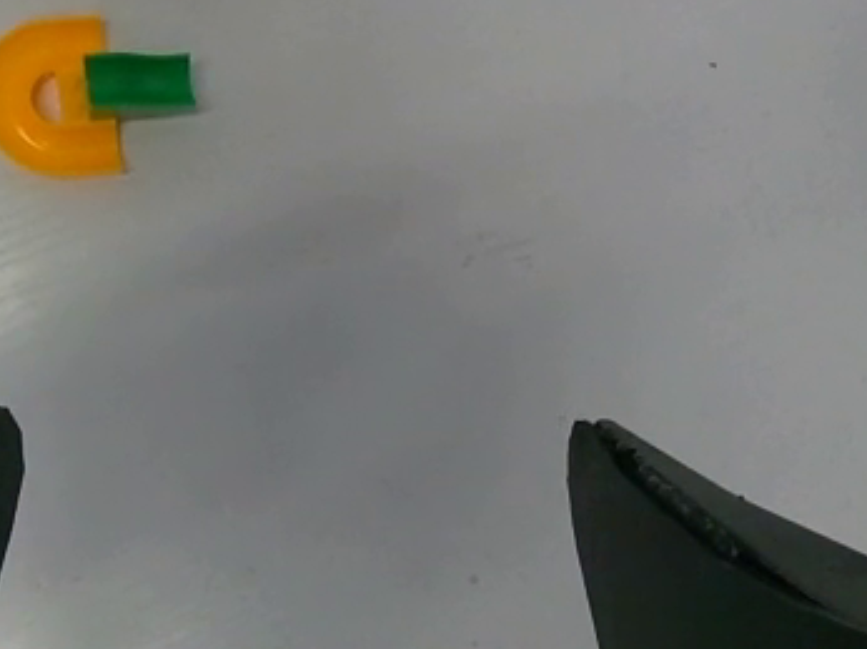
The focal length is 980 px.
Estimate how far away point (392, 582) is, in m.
0.332
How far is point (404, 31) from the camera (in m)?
0.329
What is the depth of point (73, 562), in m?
0.306
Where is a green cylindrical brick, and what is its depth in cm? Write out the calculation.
Pixel: (144, 86)
Opposite edges: (86, 86), (191, 86)
Size in the image = 191 - 86 = 105 px
Actual size ~ 3.2 cm
Depth = focal length * actual size / size in the image = 980 * 3.2 / 105 = 29.9 cm
